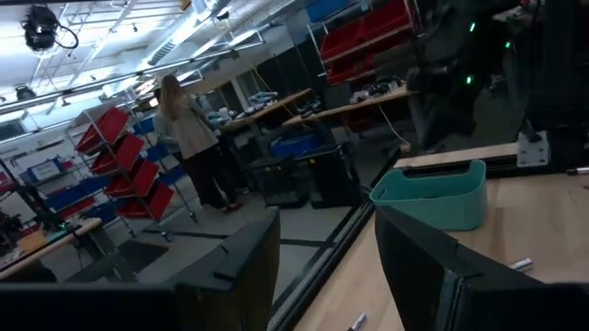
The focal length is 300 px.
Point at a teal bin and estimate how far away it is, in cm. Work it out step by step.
Pixel: (443, 200)
Edge pixels: (371, 199), (486, 194)
Size in the image = √((486 − 371)² + (199 − 194)²) = 115 px
Actual size ≈ 20.6 cm
Distance from the camera = focal length × actual size / size in the image = 300 × 20.6 / 115 = 53.7 cm
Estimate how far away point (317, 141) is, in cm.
339.3
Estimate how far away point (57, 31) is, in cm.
383.7
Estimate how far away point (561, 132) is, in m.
0.551
